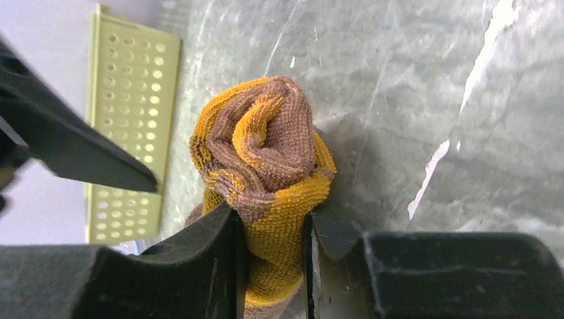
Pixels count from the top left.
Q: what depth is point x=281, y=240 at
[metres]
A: About 0.109 m.
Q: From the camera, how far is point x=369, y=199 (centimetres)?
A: About 12.9 cm.
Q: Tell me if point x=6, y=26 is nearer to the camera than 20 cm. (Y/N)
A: N.
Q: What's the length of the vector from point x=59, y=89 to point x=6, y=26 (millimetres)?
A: About 101 mm.
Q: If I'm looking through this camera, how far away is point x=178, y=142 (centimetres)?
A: About 34.7 cm.
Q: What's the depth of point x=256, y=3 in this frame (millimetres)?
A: About 207 mm.
